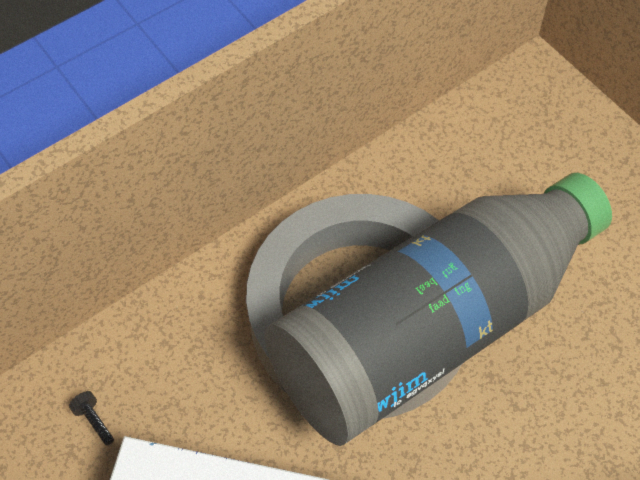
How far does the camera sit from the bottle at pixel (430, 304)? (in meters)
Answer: 0.406m.
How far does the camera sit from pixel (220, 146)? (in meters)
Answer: 0.459m.
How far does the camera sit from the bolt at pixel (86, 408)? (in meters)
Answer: 0.465m.
